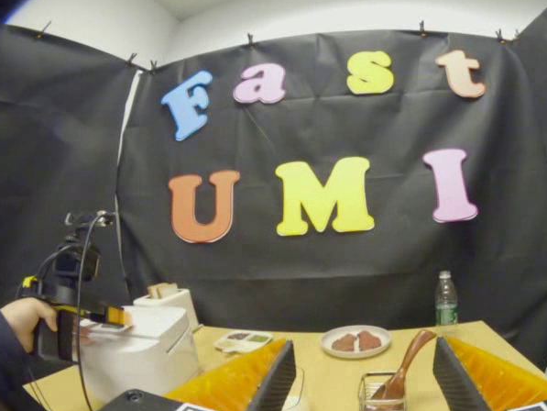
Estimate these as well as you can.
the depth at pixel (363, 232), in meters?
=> About 0.970 meters from the camera.
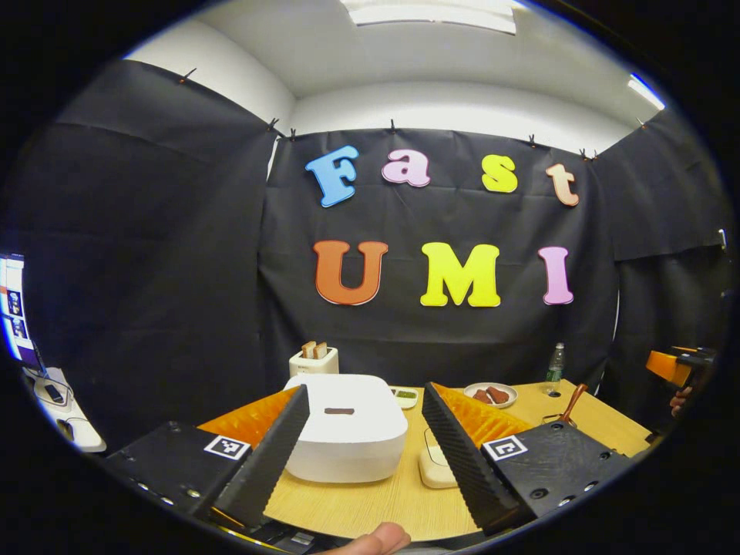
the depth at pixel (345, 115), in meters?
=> About 1.279 meters from the camera.
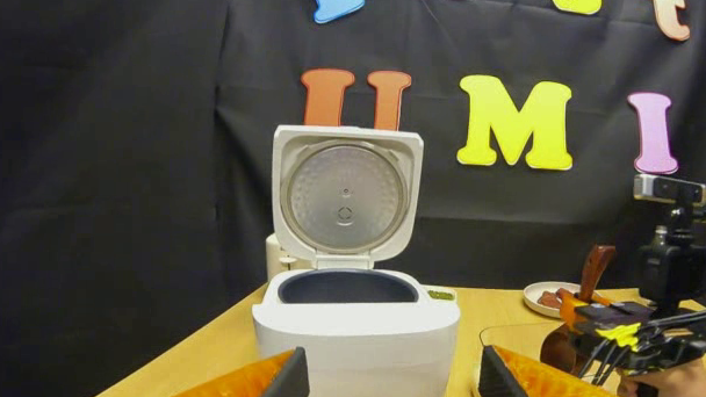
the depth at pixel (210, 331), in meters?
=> About 0.597 meters from the camera.
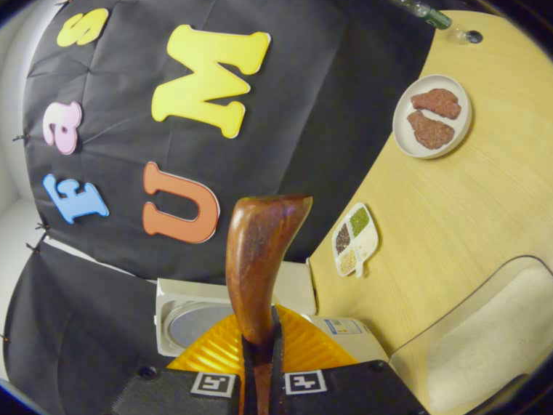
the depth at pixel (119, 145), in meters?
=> About 0.600 meters from the camera.
